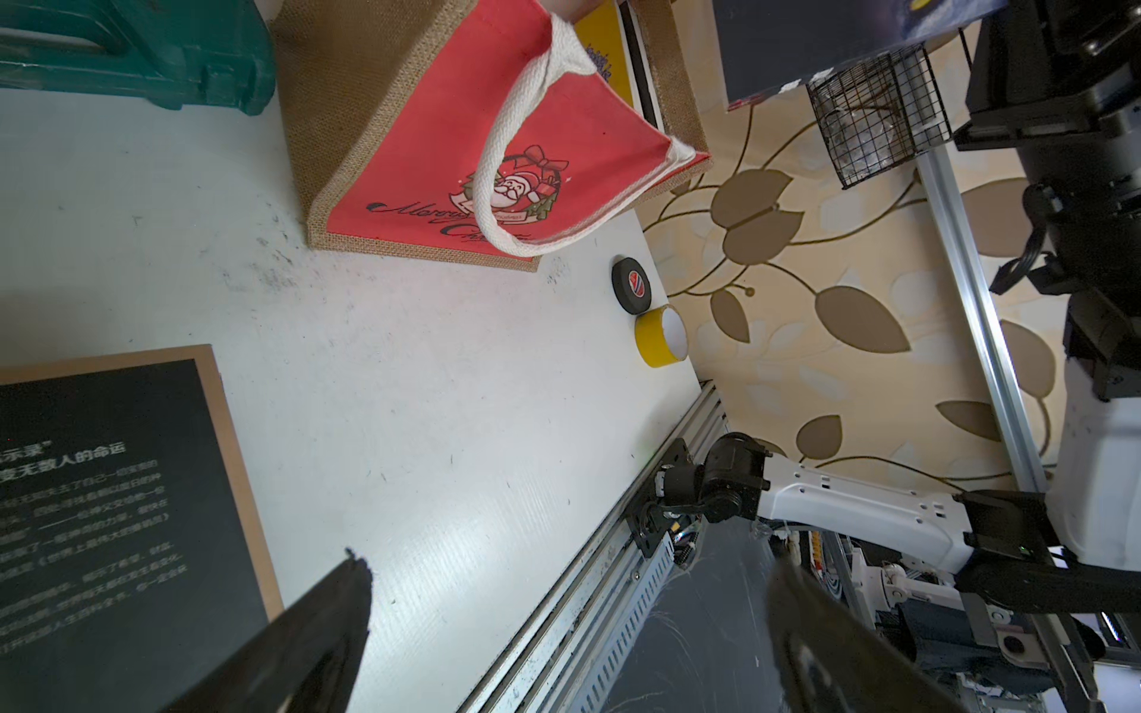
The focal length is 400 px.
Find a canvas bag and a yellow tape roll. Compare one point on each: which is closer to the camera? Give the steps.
Canvas bag: at (469, 150), depth ≈ 26.9 cm
Yellow tape roll: at (659, 330), depth ≈ 61.5 cm
Comparison: 26.9 < 61.5
Closer to the camera: canvas bag
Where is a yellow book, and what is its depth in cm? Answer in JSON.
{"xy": [599, 28], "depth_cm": 36.7}
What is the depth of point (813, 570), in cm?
82.4
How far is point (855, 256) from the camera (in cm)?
63.8
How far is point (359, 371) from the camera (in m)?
0.320
